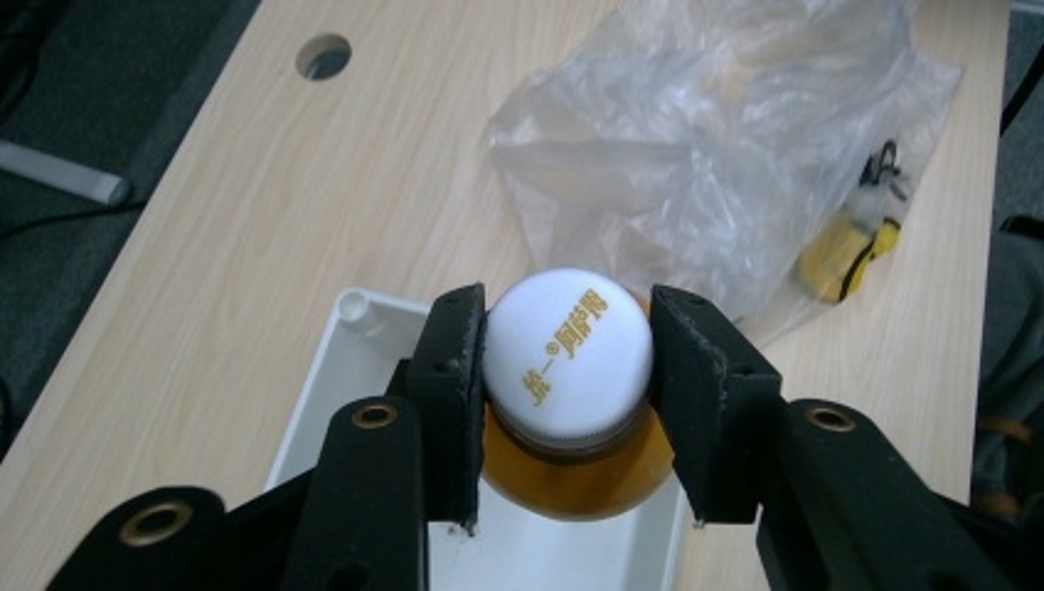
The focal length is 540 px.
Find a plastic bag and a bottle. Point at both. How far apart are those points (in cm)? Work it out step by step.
Plastic bag: pixel (685, 148), depth ≈ 29.1 cm
Bottle: pixel (577, 449), depth ≈ 9.4 cm
Offset in the image plane ≈ 13.3 cm
Depth offset = 29.1 − 9.4 = 19.7 cm
Total distance = √(offset in the image plane² + depth offset²) = √(13.3² + 19.7²) = 23.8 cm
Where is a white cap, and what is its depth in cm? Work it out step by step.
Pixel: (567, 358)
Opposite edges: (567, 269), (567, 451)
Span in the image = 451 − 269 = 182 px
Physical span ≈ 3.2 cm
Distance = focal length × physical span / span in the image = 540 × 3.2 / 182 = 9.5 cm
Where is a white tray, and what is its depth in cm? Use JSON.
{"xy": [530, 552], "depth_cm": 32.2}
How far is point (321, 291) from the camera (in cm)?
39.1
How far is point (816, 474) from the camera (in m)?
0.060
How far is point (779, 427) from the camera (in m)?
0.072
